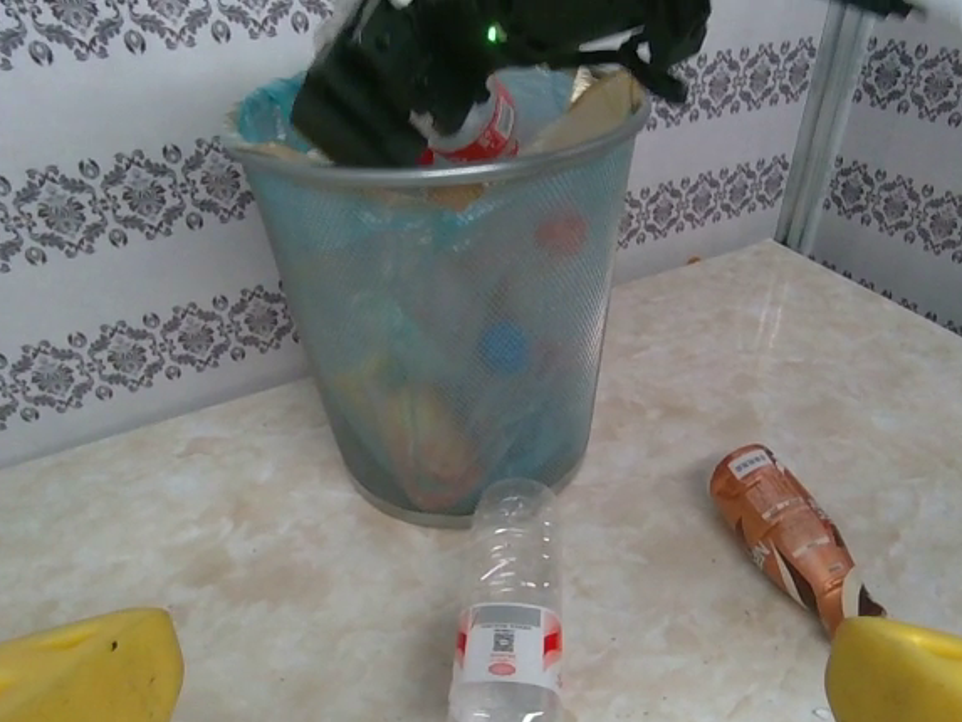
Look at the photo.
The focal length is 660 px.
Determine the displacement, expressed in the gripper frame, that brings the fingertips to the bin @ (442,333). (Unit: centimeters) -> The fingertips will meet the bin @ (442,333) after a gripper-frame move of 3.4 centimeters left, 5.4 centimeters down and 27.9 centimeters forward.
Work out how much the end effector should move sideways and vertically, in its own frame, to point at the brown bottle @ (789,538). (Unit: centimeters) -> It's 18.6 centimeters right and 19.2 centimeters down in the gripper's frame.
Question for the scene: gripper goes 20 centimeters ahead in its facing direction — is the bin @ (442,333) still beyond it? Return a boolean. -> true
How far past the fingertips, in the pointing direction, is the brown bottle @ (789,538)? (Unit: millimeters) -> Around 276 millimeters to go.
